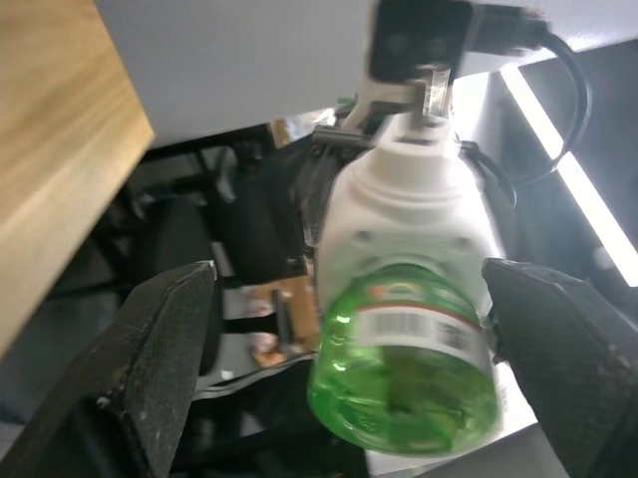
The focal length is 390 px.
What's the camera-distance offset of point (398, 214) beyond the green bottle seen at (404, 353) (m)?
0.020
how far behind point (423, 413), depth-wise, is point (27, 265) (m)?
0.189
How far away from the viewer does point (587, 445) sit (m)?
0.067
Which one is closer up, point (429, 48) or point (52, 89)?
point (429, 48)
how far away is point (120, 436) from the camera in this shot
I need it in m.
0.058
